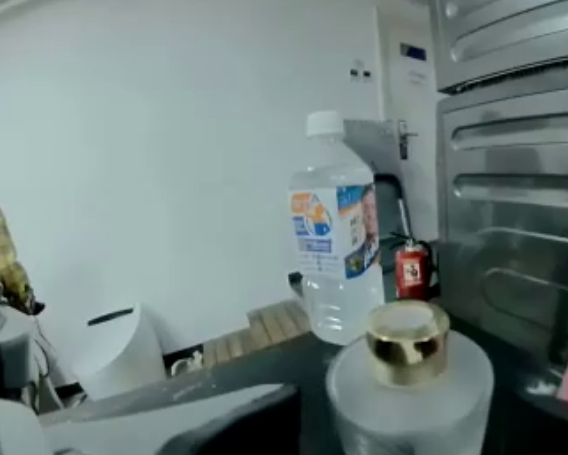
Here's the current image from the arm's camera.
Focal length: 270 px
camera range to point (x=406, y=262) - 90 cm
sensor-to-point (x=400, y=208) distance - 190 cm
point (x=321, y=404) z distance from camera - 18 cm
